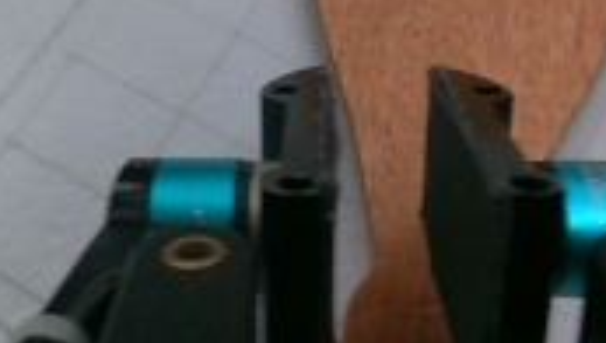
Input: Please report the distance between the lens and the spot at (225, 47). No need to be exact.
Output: 14 centimeters.
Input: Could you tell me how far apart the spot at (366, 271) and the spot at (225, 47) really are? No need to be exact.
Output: 5 centimeters.
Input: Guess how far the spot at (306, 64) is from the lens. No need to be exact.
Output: 14 centimeters.
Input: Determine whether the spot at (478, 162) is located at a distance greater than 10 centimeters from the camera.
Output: No.
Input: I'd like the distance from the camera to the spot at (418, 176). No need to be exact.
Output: 12 centimeters.
